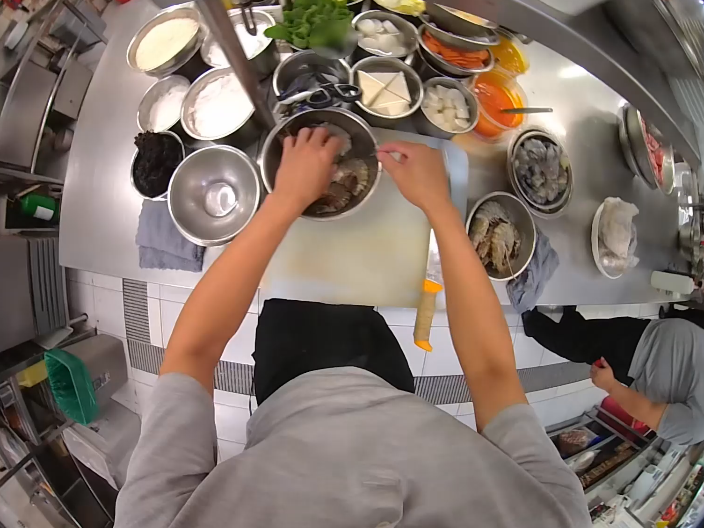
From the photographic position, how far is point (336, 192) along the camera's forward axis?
1.632ft

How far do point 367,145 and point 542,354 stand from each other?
68.33 inches

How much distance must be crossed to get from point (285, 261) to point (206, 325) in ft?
0.791

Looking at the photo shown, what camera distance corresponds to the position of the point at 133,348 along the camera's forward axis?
1264 mm

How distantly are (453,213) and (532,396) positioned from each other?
1.920 m

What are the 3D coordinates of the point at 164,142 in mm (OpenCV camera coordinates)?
(-356, -229, 425)

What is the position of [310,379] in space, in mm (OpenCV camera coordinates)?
(-65, 184, 431)

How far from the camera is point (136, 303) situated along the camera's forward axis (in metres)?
1.257

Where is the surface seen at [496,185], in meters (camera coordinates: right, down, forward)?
(0.317, -0.169, 0.557)

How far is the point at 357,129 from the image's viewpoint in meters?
0.487

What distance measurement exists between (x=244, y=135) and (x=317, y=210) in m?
0.227

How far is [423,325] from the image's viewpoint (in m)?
0.533

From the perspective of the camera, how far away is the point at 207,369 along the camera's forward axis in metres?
0.294

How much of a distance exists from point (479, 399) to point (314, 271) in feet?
1.132

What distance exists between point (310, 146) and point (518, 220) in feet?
1.505

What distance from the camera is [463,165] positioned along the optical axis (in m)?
0.535

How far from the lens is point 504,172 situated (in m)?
0.561

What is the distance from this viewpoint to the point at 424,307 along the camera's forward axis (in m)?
0.538
